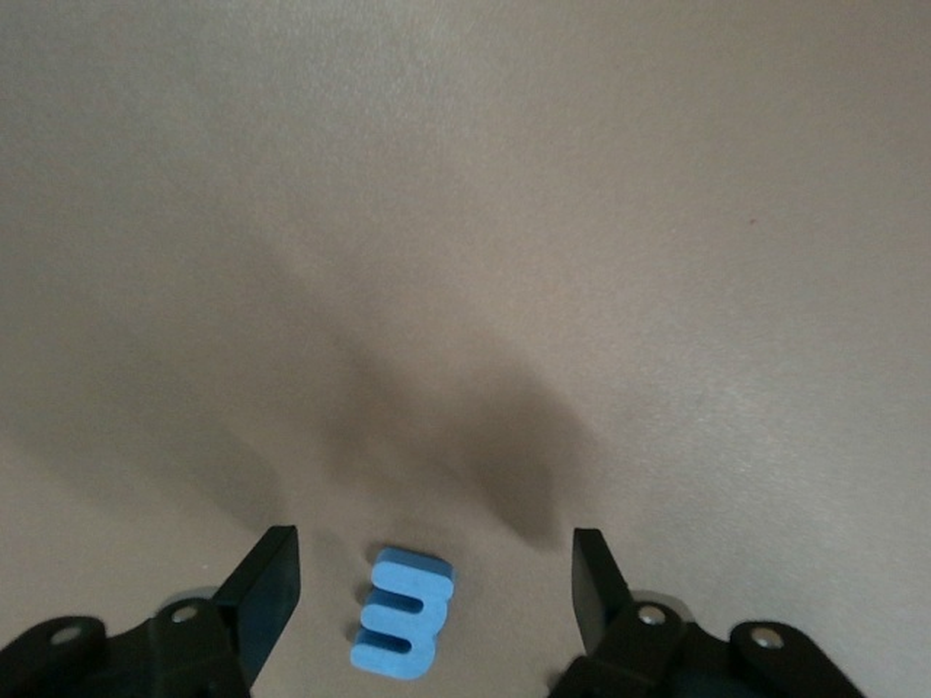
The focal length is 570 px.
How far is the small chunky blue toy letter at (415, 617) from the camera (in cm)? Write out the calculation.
Physical size: about 2.3 cm
Edge pixels: (366, 605), (442, 625)
Size in the image = sqrt((442 - 366)^2 + (625 - 605)^2) = 79 px
Distance from the camera = focal length * physical size / size in the image = 570 * 2.3 / 79 = 16.6 cm
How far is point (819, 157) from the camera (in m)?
0.14
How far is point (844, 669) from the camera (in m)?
0.17
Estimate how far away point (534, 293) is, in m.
0.15
